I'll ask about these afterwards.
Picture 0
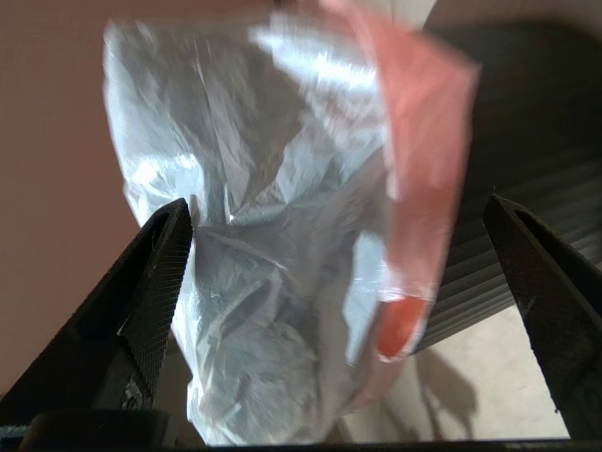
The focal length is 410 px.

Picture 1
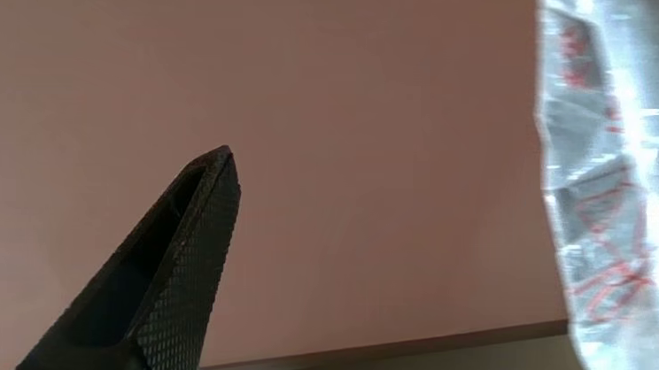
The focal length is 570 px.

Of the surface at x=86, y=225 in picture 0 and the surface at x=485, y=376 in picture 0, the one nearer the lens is the surface at x=485, y=376 in picture 0.
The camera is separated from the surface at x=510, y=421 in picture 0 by 0.43 metres.
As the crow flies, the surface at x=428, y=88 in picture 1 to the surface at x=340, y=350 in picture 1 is 0.41 metres.
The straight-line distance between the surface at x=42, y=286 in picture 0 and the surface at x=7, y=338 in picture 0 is 0.11 metres.
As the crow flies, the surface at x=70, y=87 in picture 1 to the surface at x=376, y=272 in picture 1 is 0.48 metres.
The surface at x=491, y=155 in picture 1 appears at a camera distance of 0.75 metres.
